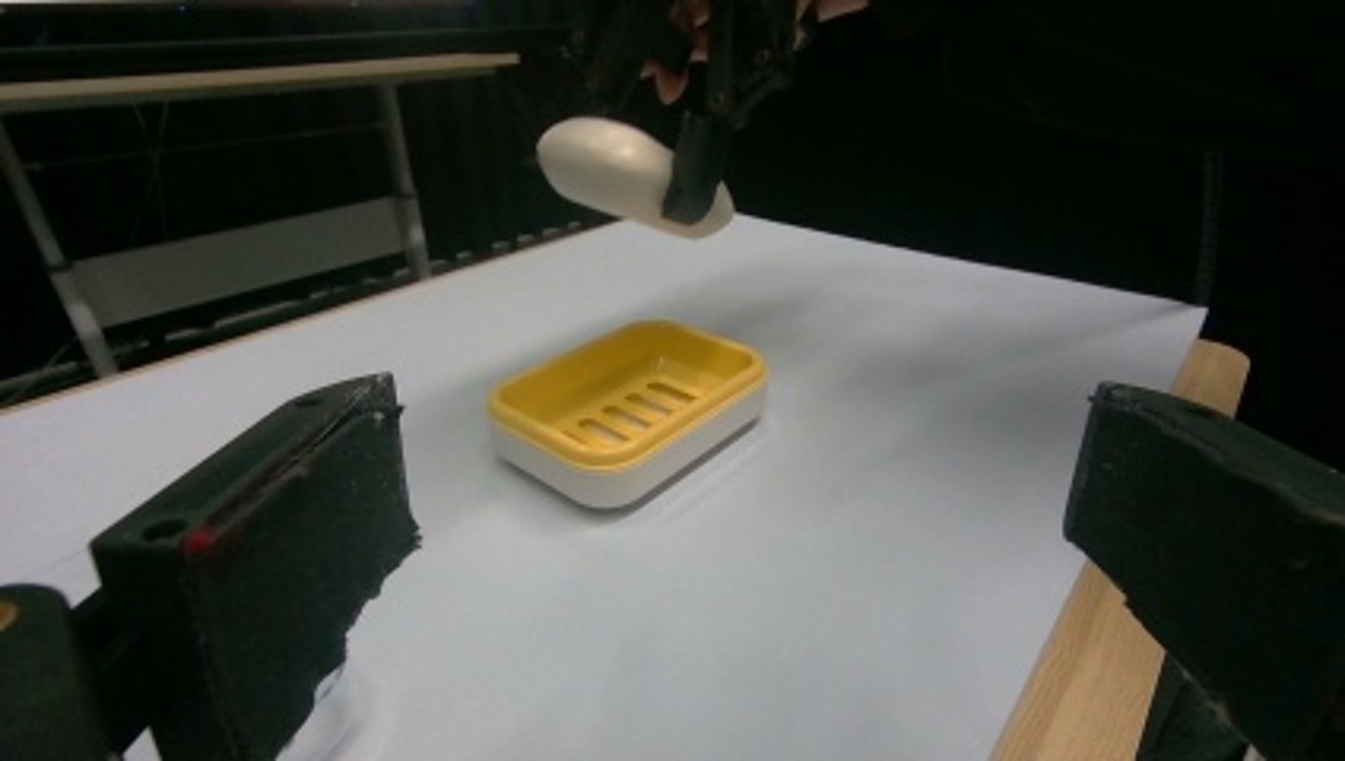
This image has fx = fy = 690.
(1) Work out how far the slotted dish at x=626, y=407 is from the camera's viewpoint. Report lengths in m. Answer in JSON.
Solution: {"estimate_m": 0.371}
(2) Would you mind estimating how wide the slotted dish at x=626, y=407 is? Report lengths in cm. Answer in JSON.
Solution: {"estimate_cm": 13.6}
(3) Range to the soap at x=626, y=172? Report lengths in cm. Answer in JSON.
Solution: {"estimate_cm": 25.0}
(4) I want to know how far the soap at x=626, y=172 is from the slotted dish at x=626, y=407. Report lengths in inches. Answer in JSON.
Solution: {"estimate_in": 5.9}
